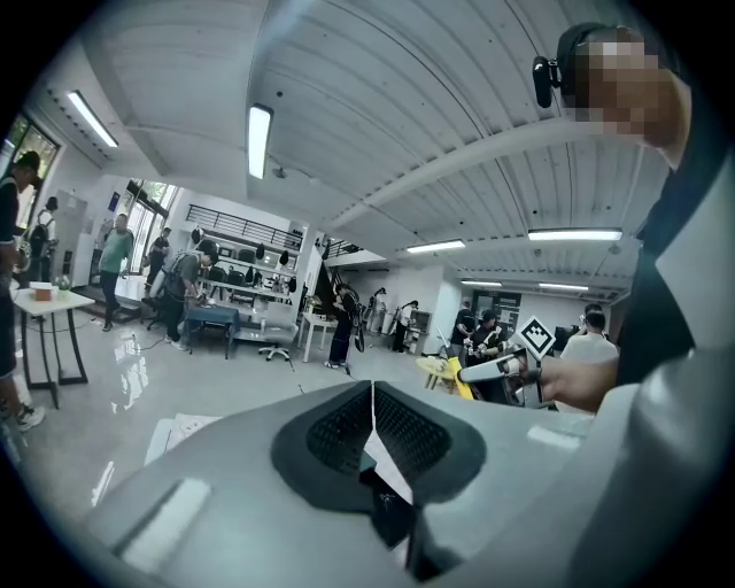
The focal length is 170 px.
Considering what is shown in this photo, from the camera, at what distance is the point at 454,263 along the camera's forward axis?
4503mm

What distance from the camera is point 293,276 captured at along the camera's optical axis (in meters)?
3.008

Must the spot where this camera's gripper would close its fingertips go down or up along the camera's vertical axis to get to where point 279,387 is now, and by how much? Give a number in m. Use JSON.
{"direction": "down", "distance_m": 1.058}

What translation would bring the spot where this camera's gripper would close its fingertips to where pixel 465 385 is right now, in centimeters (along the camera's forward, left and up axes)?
(16.6, -16.8, -11.1)

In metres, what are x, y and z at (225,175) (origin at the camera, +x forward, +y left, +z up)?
(2.137, 2.514, 2.114)

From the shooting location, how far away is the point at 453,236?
10.500 ft

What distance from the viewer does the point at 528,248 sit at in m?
2.399

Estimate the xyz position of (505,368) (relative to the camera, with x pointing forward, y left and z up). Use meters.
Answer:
(0.252, -0.243, -0.129)

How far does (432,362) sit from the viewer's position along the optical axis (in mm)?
1793

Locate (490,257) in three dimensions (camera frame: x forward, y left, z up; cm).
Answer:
(357.0, -285.1, 90.4)

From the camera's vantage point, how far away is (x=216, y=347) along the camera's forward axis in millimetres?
2158

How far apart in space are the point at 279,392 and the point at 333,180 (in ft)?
9.677

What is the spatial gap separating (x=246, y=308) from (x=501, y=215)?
4.602 meters

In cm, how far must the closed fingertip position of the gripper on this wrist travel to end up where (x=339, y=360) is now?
299.4

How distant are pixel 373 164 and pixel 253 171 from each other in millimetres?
1522

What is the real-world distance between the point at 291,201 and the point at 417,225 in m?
2.569

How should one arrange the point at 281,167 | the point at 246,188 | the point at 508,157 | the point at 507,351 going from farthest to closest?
1. the point at 246,188
2. the point at 281,167
3. the point at 508,157
4. the point at 507,351

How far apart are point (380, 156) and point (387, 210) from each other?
1218 millimetres

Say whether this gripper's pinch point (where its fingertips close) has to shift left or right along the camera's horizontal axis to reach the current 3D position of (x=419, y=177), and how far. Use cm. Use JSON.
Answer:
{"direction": "right", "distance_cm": 55.2}

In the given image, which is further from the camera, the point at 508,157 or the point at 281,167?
the point at 281,167

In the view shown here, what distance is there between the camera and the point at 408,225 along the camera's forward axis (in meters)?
3.278

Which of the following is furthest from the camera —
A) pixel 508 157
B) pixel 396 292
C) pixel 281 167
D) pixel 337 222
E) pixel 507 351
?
pixel 396 292

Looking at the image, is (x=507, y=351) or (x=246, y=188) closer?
(x=507, y=351)

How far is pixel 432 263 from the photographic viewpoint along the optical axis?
4.712 metres

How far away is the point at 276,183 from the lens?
244.5 centimetres

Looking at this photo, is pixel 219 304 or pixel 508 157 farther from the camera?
pixel 219 304

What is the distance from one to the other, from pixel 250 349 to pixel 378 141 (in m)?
3.458
